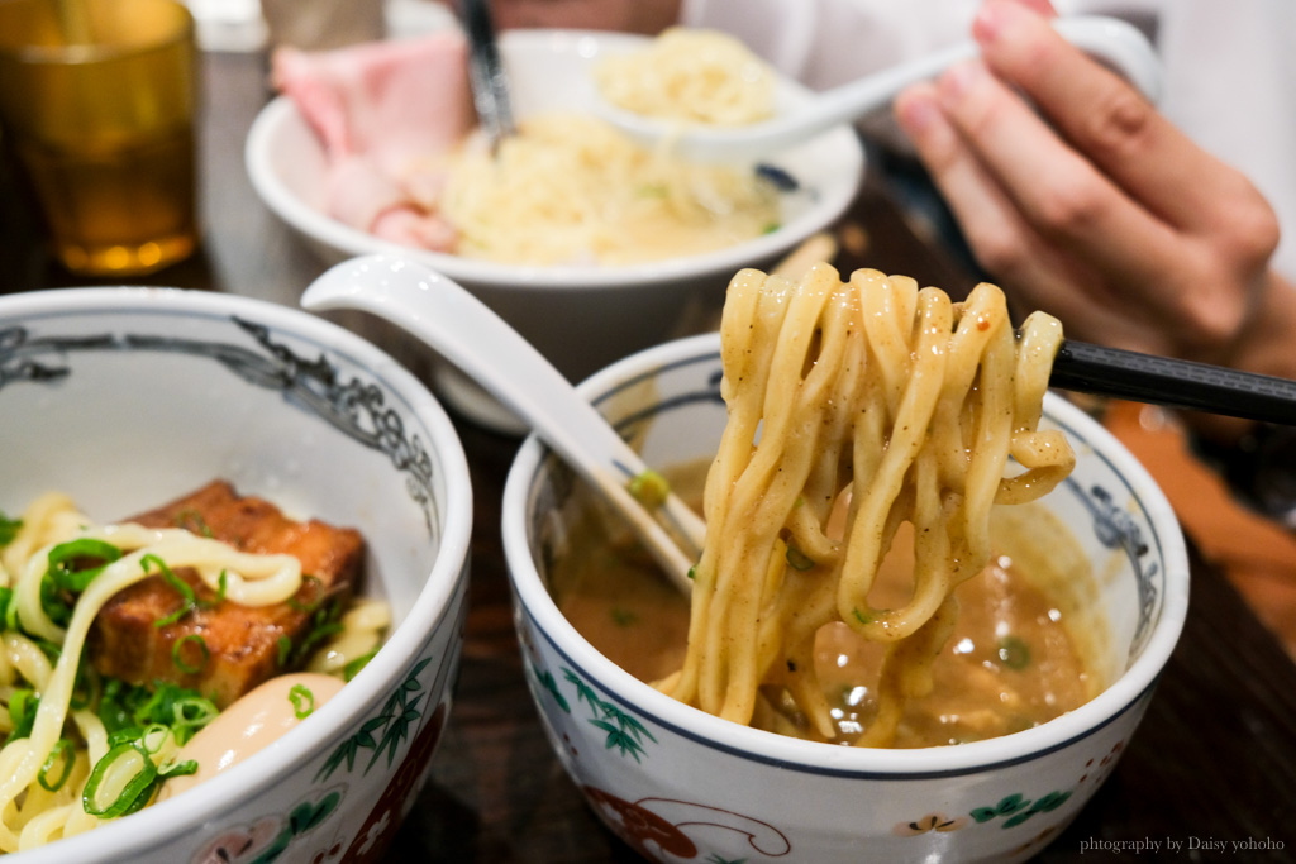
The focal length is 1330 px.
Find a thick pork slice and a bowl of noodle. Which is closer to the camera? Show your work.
Thick pork slice: at (225, 621), depth ≈ 26.7 cm
Bowl of noodle: at (573, 211), depth ≈ 43.4 cm
Comparison: 26.7 < 43.4
Answer: thick pork slice
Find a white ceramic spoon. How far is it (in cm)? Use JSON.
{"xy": [878, 94], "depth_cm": 41.5}
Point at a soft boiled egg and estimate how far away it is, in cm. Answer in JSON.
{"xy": [252, 725], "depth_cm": 24.5}
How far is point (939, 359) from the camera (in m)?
0.225
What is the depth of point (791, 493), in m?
0.240
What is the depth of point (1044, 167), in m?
0.352
